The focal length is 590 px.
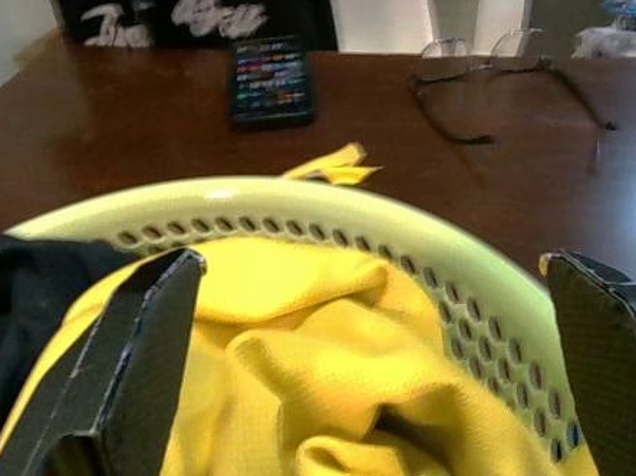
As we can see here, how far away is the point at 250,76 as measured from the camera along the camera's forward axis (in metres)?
0.585

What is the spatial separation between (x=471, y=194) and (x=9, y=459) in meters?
0.394

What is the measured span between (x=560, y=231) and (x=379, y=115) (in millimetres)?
200

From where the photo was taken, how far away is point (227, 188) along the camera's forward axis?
27.3 centimetres

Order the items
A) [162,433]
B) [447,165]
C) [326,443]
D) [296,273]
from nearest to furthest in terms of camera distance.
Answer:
[162,433], [326,443], [296,273], [447,165]

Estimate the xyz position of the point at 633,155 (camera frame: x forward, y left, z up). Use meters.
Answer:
(0.444, -0.246, 0.064)

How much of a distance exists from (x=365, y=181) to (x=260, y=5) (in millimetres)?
345

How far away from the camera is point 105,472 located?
7.2 centimetres

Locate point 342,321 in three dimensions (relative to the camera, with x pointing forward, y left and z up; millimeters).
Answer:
(203, -9, -29)

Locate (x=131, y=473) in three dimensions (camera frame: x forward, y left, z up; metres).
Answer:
(0.077, 0.024, -0.030)

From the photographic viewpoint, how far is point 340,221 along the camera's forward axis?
26.5 centimetres

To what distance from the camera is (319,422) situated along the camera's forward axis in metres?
0.161

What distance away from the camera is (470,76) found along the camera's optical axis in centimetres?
55.9

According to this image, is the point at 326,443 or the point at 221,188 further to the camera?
the point at 221,188

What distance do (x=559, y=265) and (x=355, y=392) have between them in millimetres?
71

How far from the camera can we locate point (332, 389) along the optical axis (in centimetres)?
16.0

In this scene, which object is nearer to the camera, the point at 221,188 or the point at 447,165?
the point at 221,188

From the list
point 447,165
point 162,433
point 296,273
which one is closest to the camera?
point 162,433

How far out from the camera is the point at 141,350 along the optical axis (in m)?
0.082

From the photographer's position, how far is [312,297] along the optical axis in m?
0.215

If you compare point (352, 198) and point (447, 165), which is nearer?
point (352, 198)

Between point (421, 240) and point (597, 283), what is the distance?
0.508 ft

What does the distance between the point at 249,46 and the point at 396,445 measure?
22.10 inches
